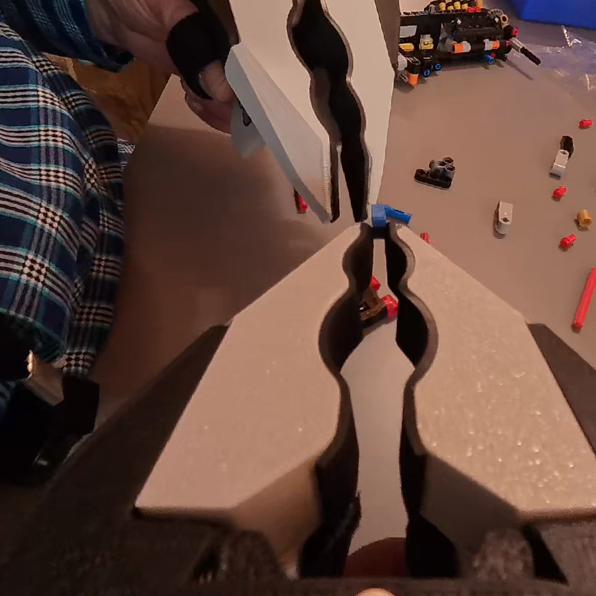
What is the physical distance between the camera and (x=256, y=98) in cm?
16.7

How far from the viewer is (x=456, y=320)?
9.3 centimetres

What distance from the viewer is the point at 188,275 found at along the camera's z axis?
249 millimetres

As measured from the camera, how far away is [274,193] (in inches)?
11.38

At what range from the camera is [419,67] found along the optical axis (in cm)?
37.0

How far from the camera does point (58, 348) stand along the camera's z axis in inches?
7.15

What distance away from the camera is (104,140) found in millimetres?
282

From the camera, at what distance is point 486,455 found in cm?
6.8

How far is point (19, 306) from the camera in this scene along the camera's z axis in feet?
0.550

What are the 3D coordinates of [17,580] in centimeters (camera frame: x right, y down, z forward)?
(-3.0, 3.1, 6.4)
